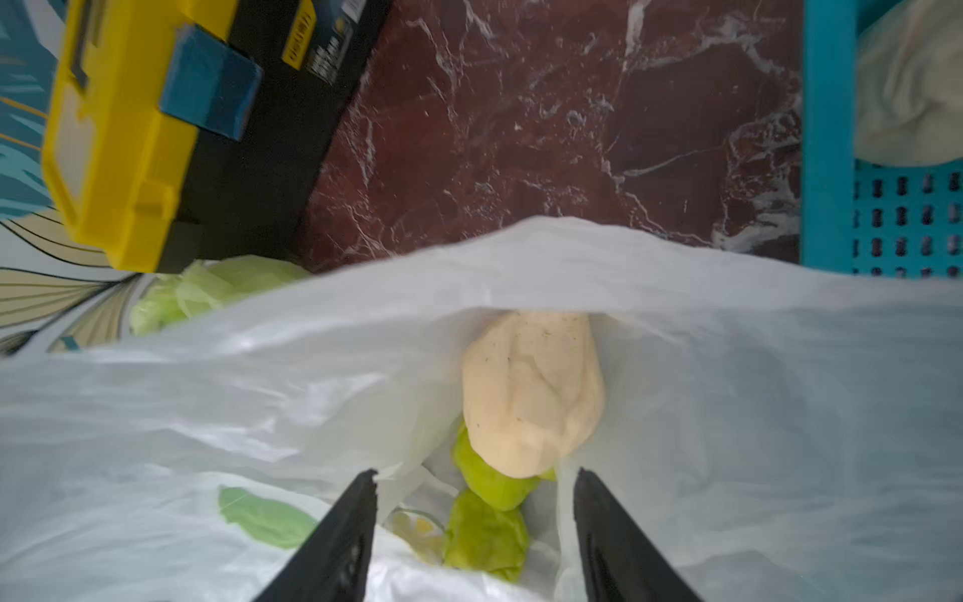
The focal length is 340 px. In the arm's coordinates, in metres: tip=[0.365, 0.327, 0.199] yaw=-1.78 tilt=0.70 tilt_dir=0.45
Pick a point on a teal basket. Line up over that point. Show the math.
Teal basket: at (867, 209)
Going straight down, the gripper lands at: (543, 424)
Gap right in the image ≈ 0.154 m
Gap up in the image ≈ 0.103 m
Image right, in the arm's axes = (cos(yaw), sin(yaw)) = (cos(-1.78), sin(-1.78)) = (-0.208, -0.978)
Image up, in the arm's axes = (-sin(yaw), cos(yaw)) = (0.978, -0.208)
Move = gap right × image right + gap up × image up = 0.154 × (-0.208, -0.978) + 0.103 × (0.978, -0.208) = (0.069, -0.172) m
Goal = tip + move = (0.365, 0.327) + (0.069, -0.172) = (0.434, 0.155) m
Length of the move = √(0.069² + (-0.172)²) = 0.185 m
Lined up to begin with (within 0.02 m)? 0.185 ≥ 0.02, so no
